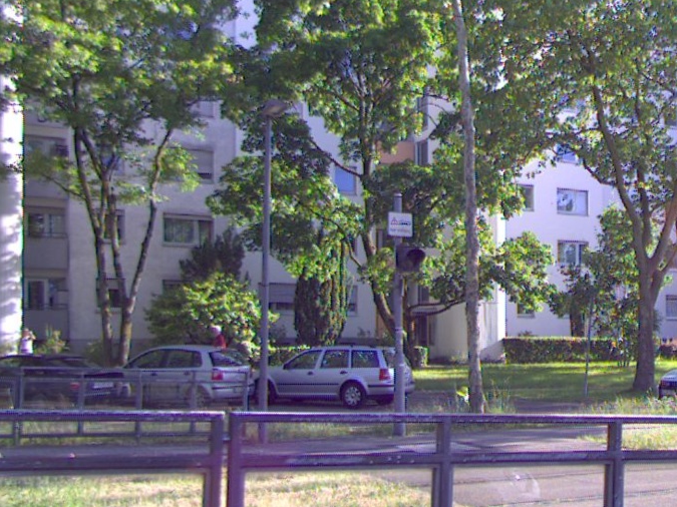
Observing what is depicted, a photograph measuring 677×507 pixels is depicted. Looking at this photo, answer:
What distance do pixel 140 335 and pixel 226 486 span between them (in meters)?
35.5

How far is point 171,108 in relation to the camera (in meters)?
31.7

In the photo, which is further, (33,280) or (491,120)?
(33,280)

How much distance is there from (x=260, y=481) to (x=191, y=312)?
3024 centimetres

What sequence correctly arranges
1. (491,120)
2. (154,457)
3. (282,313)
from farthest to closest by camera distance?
(282,313)
(491,120)
(154,457)

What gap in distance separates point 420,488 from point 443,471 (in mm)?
1663

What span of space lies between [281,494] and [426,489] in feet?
4.25

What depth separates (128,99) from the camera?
118 ft

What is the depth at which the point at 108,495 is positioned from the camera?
8.54 m

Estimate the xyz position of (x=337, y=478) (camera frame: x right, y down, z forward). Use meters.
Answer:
(0.00, 2.12, 9.72)

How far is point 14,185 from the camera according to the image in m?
38.7

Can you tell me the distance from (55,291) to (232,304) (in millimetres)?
7453

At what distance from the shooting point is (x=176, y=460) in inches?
450

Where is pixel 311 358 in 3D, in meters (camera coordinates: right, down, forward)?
(-0.58, 2.43, 24.24)

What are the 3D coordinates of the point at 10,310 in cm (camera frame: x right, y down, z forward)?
(-1140, 204, 3809)

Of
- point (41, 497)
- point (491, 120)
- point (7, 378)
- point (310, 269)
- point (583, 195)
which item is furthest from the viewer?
point (583, 195)

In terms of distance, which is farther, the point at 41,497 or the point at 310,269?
the point at 310,269

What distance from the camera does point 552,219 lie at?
53143 mm

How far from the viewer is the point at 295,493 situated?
331 inches

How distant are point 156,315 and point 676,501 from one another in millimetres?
33930

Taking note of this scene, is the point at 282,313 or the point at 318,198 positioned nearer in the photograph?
the point at 318,198

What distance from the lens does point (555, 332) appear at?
46534 mm

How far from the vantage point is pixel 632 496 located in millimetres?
7960
